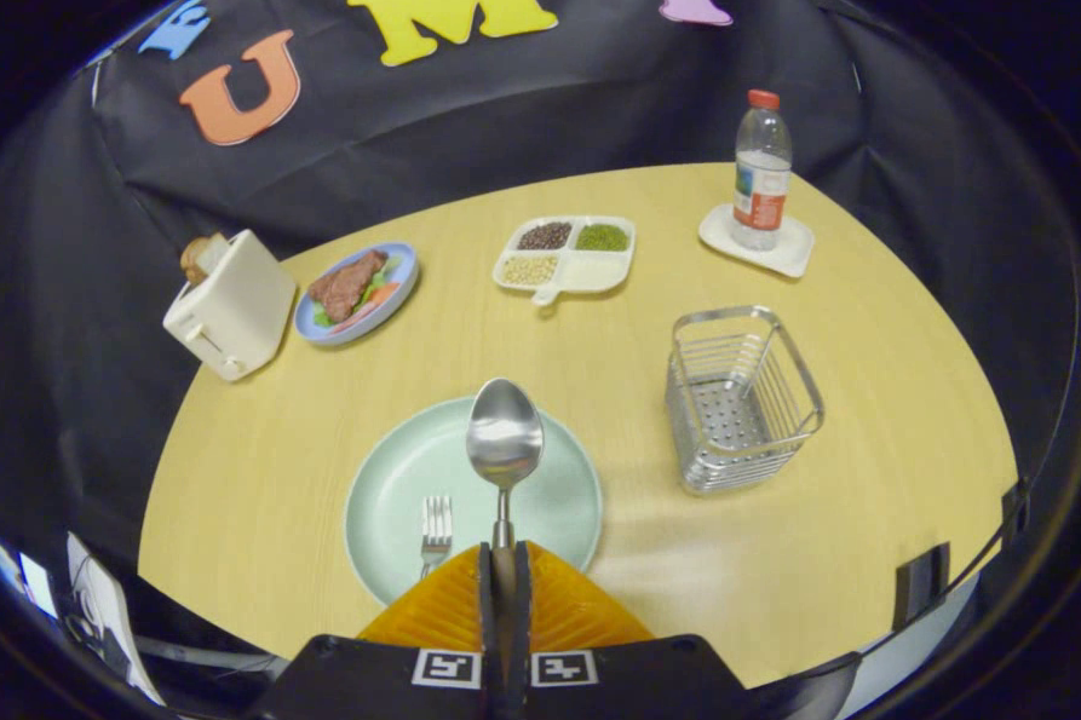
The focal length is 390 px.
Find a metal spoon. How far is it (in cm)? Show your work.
Location: (505, 438)
Endpoints: (468, 456), (533, 471)
Size in pixels = sqrt((533 - 468)^2 + (471 - 456)^2) = 67 px
Physical size: about 2.8 cm
Depth = focal length * physical size / size in pixels = 390 * 2.8 / 67 = 16.3 cm
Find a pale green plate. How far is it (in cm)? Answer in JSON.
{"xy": [414, 468], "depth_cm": 30.1}
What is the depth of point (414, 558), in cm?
25.3
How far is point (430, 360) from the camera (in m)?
0.394
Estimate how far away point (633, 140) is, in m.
0.631
